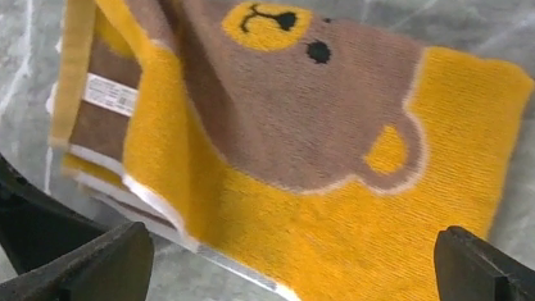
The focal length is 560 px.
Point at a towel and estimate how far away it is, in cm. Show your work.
Pixel: (298, 135)
Endpoints: (233, 261), (305, 9)
Size in pixels = √((305 − 233)² + (261 − 9)²) = 262 px
Physical size ≈ 12.7 cm
Distance = focal length × physical size ÷ size in pixels = 560 × 12.7 ÷ 262 = 27.1 cm
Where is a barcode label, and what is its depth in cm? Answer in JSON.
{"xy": [109, 94], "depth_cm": 31.1}
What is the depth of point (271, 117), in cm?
25.5
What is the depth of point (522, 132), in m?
0.230
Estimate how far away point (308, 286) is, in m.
0.253
